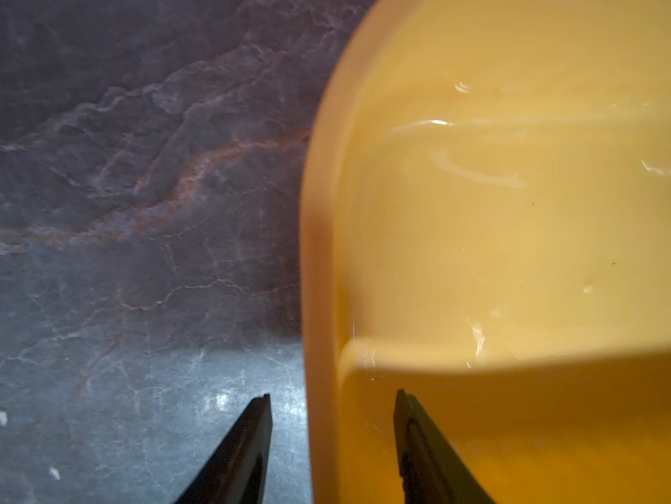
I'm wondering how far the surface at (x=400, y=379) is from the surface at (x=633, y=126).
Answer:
Around 13.3 centimetres, point to point.
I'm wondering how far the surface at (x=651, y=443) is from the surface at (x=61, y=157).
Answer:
Around 26.9 centimetres, point to point.
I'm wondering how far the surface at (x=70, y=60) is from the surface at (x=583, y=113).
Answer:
Around 18.6 centimetres, point to point.
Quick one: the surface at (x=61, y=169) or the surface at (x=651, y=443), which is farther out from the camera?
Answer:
The surface at (x=651, y=443).
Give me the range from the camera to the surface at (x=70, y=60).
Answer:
Estimated at 9.6 centimetres.
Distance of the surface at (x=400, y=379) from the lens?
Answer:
Depth: 12.2 centimetres.
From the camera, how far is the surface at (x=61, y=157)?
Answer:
I'd say 10.0 centimetres.
